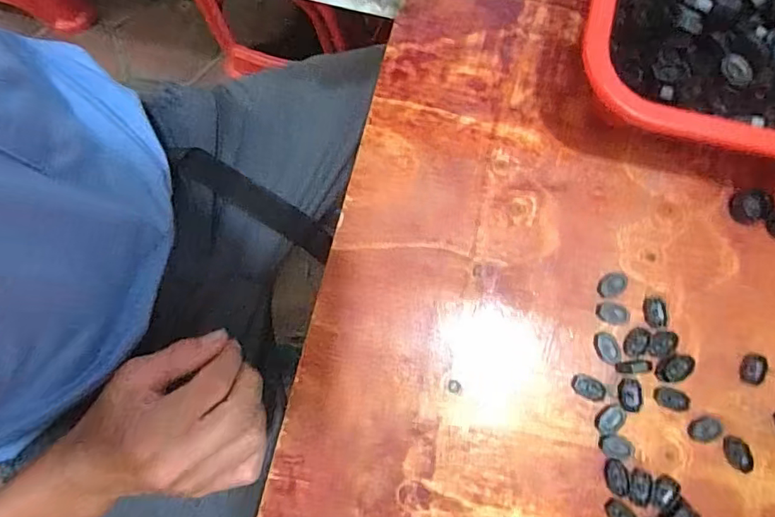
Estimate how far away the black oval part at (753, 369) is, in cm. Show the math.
Endpoints: (753, 353), (753, 386)
True size ≈ 2.3 cm
Size in the image = 386 - 353 = 33 px
Focal length ≈ 500 px
Depth = focal length * true size / size in the image = 500 * 2.3 / 33 = 34.8 cm
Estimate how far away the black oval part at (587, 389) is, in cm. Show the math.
Endpoints: (571, 381), (606, 395)
True size ≈ 2.6 cm
Size in the image = sqrt((606 - 571)^2 + (395 - 381)^2) = 38 px
Depth = focal length * true size / size in the image = 500 * 2.6 / 38 = 34.2 cm
